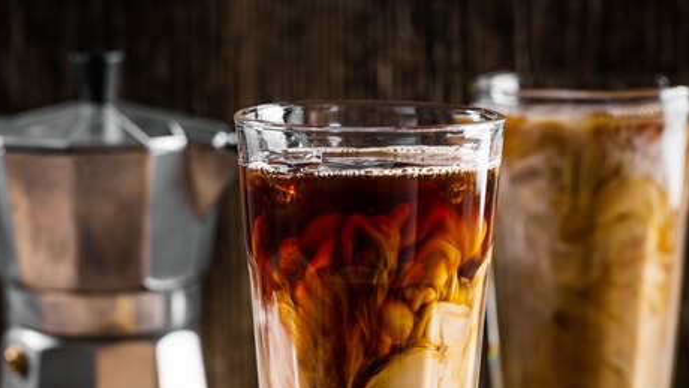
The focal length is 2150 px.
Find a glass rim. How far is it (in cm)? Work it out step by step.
Location: (408, 105)
Edges: (234, 117), (504, 117)
Span in the image = 504 − 234 = 270 px
Actual span ≈ 8.8 cm
Depth = focal length × actual span / span in the image = 2150 × 8.8 / 270 = 70.1 cm
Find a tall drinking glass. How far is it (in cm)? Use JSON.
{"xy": [370, 327], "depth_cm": 67.5}
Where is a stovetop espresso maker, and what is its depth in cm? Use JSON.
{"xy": [87, 274], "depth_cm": 80.0}
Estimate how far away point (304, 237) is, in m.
0.675
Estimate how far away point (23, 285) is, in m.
0.815
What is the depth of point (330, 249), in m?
0.672
